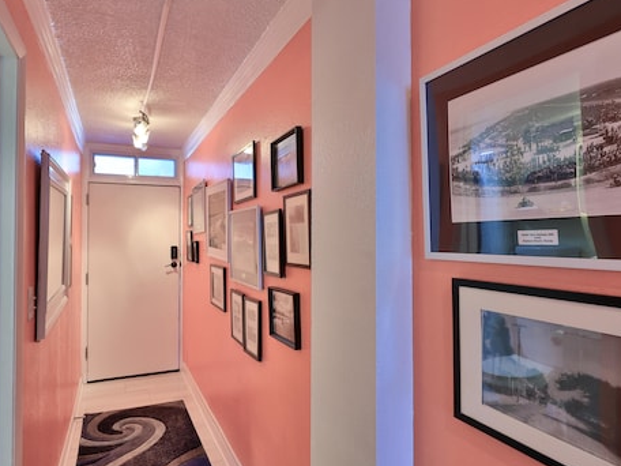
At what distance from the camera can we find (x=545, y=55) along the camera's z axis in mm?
717

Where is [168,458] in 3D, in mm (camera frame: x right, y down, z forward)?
(-937, 1477, 2343)

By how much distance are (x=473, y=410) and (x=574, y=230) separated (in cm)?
42

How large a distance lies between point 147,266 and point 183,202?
30.3 inches

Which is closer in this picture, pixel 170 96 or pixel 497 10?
pixel 497 10

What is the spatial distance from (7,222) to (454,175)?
1.35 m

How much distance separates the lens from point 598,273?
665mm

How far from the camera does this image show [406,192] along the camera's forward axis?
1.00 metres

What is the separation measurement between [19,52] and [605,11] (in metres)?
1.54

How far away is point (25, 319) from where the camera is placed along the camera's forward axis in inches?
49.2

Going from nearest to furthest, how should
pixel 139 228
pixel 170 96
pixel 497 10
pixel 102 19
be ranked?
pixel 497 10
pixel 102 19
pixel 170 96
pixel 139 228

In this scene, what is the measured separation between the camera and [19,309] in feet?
3.85

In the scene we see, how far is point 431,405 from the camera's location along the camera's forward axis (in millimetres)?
954

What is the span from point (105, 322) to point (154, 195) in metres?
1.38

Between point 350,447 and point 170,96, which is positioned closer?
point 350,447

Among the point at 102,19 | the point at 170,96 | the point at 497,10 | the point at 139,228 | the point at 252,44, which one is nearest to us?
the point at 497,10

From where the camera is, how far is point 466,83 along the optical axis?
856mm

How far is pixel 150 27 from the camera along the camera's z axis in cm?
159

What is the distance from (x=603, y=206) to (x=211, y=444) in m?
2.69

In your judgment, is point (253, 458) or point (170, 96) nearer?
point (253, 458)

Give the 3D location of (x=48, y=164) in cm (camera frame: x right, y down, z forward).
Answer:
(-115, -30, 151)

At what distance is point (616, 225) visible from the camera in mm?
636

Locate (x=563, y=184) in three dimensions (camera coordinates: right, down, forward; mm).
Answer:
(426, -83, 697)
